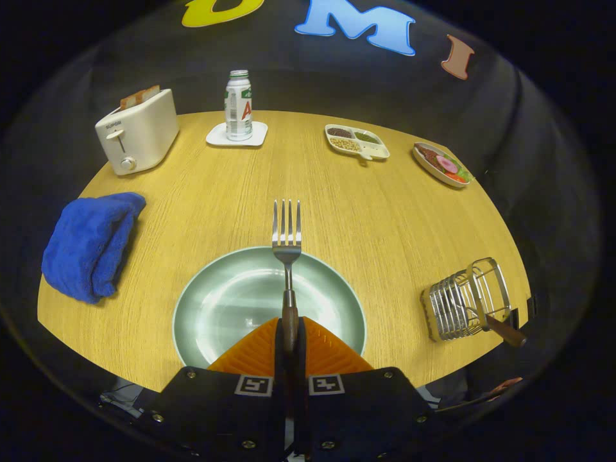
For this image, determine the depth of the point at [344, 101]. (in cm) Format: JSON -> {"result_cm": 53.0}
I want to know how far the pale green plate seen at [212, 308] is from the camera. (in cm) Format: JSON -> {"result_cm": 19.0}
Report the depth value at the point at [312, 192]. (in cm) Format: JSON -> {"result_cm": 33.8}
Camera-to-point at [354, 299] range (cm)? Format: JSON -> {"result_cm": 20.1}
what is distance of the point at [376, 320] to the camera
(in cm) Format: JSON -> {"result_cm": 22.6}
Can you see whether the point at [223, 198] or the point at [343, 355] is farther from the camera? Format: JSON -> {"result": "point at [223, 198]"}
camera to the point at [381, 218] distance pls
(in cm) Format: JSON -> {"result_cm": 33.3}
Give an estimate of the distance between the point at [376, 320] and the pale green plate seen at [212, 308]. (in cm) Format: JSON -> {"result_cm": 19.6}
